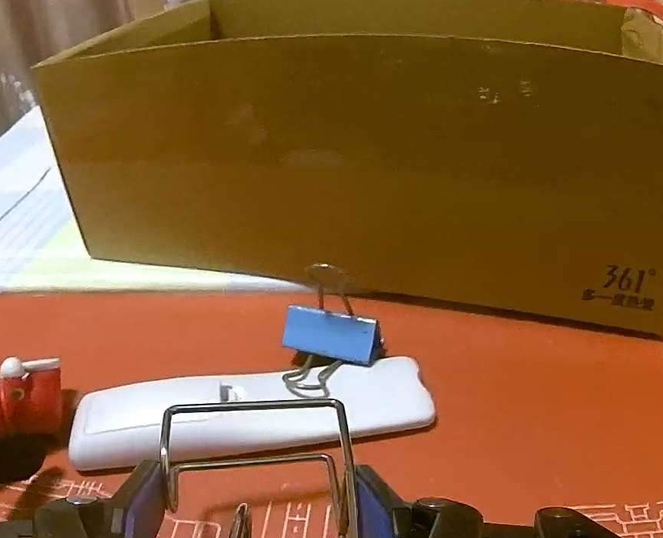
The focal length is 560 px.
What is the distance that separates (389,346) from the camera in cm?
26.1

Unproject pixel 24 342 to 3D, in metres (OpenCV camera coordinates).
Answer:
(-0.167, 0.038, 0.279)

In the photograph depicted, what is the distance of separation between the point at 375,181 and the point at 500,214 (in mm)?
57

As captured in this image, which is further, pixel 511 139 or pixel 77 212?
pixel 77 212

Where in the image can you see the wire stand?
[258,460]

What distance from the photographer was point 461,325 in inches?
10.65

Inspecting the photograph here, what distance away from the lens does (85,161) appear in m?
0.29

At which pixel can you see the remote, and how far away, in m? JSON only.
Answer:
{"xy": [249, 416], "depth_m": 0.207}

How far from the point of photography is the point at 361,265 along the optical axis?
0.933ft

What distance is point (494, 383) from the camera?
0.779 ft

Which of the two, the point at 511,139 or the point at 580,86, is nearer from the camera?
the point at 580,86

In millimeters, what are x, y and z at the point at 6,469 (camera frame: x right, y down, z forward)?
(-120, 73, 177)

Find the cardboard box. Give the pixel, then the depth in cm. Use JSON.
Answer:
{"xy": [379, 177], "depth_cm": 25.2}

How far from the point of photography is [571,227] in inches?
9.29

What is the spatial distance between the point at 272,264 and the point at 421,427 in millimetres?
125

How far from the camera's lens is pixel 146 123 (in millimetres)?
270

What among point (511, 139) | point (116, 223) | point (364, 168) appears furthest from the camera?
point (116, 223)

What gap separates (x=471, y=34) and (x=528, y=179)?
0.21 meters

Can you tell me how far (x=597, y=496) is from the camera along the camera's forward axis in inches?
7.22

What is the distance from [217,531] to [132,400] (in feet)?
0.20
